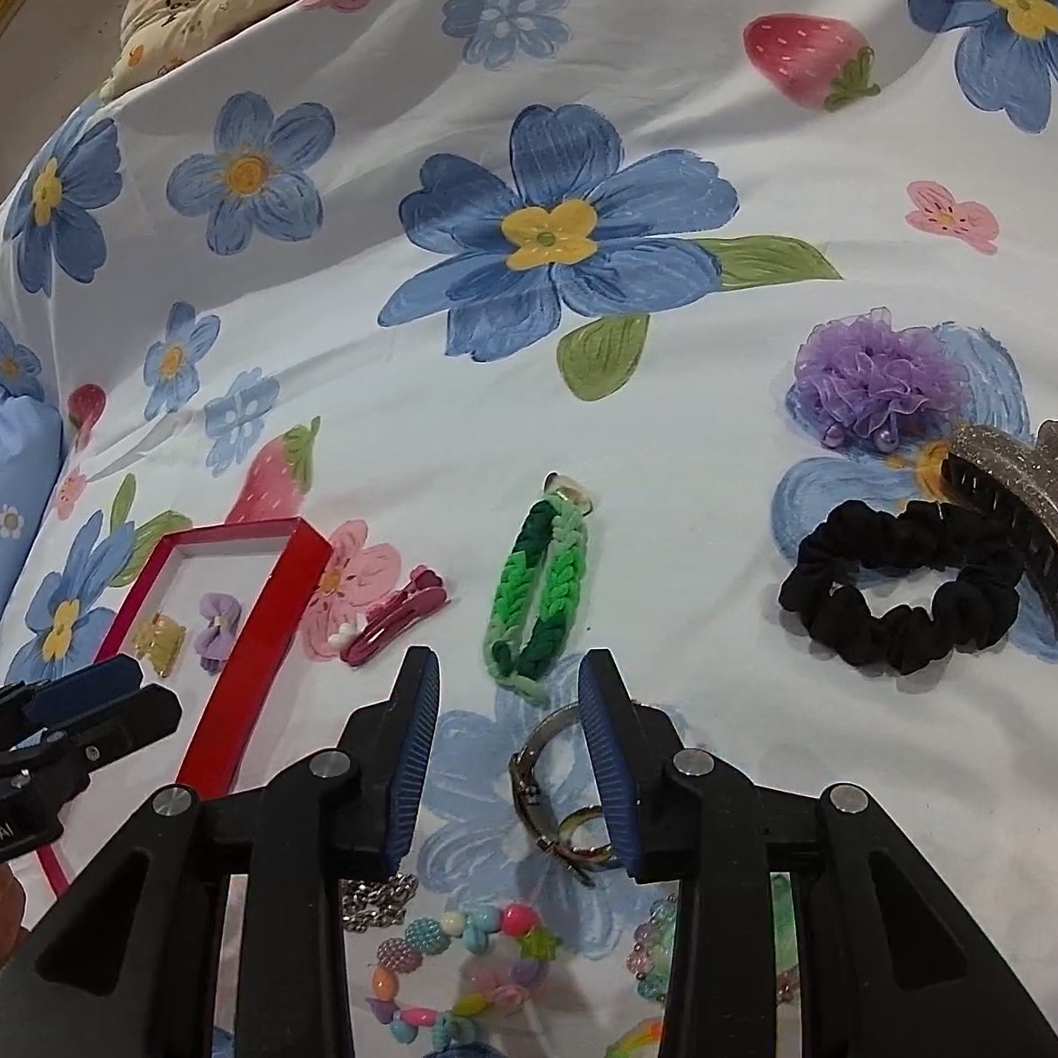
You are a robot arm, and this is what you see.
To bring the green braid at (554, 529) to the black scrunchie, should the robot move it toward the left or the right side of the image? Format: JSON
=> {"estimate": "right"}
The green braid doesn't move, so does the black scrunchie have to travel farther from the camera or closer to the camera to get to it? Format: JSON
=> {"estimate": "farther"}
Is the green braid wider than a width of 2 in? Format: JSON
=> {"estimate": false}
